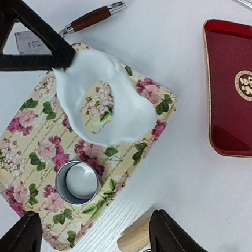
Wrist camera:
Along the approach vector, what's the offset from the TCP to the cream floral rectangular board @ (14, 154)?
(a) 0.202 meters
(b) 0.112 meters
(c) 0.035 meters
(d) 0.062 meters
a
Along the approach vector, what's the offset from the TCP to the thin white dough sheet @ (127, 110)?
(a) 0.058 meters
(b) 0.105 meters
b
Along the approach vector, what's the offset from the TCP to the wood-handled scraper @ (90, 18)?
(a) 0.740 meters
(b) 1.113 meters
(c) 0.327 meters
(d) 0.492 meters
c
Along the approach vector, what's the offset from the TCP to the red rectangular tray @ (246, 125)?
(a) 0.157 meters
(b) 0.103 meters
a
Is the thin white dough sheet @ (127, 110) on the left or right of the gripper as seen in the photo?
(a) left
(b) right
b
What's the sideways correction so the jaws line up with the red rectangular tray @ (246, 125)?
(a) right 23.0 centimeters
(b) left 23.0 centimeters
a
